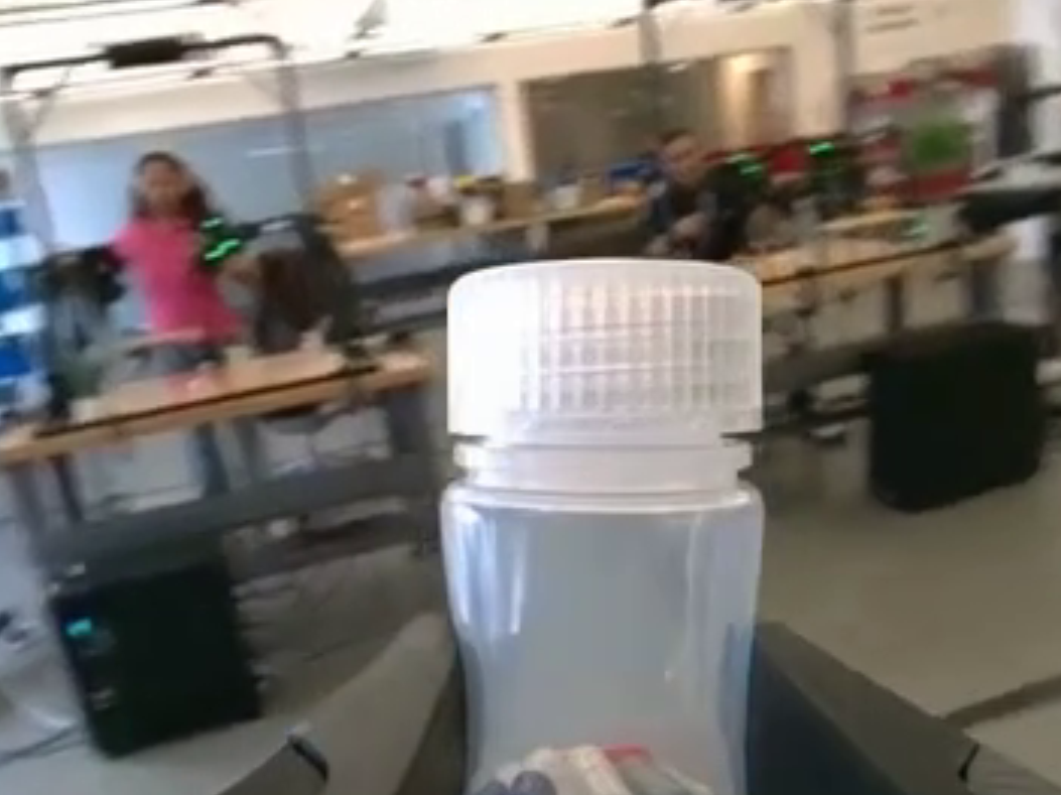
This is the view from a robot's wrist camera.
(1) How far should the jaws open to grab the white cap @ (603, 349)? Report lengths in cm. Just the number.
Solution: 1.6
